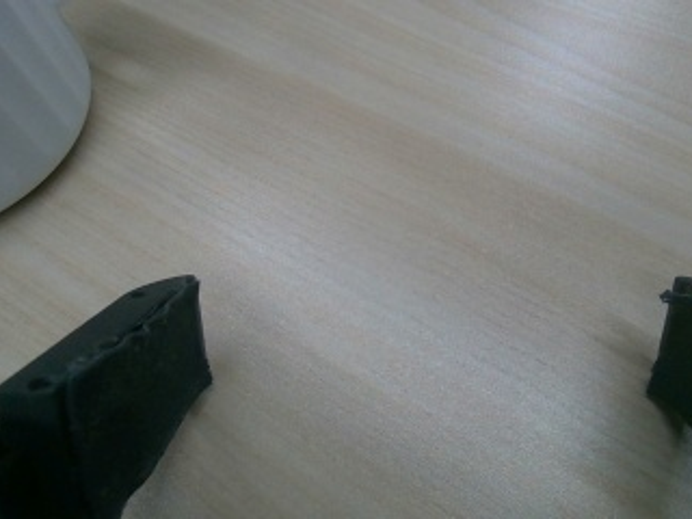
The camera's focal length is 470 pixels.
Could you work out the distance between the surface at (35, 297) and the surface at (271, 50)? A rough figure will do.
9 centimeters

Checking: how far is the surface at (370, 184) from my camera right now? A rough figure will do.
12 centimeters

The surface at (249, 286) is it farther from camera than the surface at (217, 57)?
nope

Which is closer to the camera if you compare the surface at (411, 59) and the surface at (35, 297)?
the surface at (35, 297)

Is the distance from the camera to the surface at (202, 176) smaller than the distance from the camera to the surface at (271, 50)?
yep

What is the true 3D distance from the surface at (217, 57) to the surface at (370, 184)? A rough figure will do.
7 centimeters

